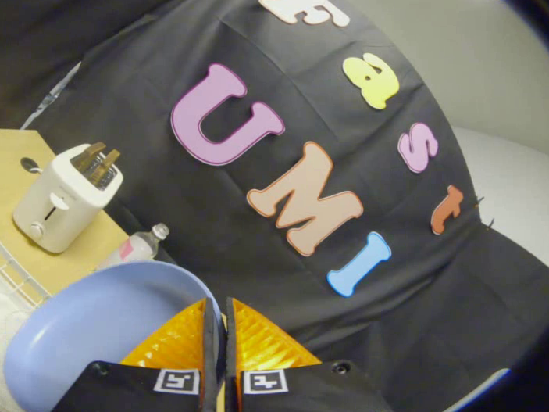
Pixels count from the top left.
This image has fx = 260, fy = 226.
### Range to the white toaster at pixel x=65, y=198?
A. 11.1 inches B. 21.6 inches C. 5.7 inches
A. 11.1 inches

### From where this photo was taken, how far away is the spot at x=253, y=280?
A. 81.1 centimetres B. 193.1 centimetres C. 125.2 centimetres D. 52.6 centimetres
A. 81.1 centimetres

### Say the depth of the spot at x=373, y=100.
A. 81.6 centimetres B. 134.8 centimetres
A. 81.6 centimetres

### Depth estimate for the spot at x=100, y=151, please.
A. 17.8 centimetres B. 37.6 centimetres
B. 37.6 centimetres

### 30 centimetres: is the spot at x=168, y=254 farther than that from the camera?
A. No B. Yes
B. Yes

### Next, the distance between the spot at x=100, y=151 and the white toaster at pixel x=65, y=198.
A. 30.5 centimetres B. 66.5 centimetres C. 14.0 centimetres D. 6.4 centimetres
C. 14.0 centimetres

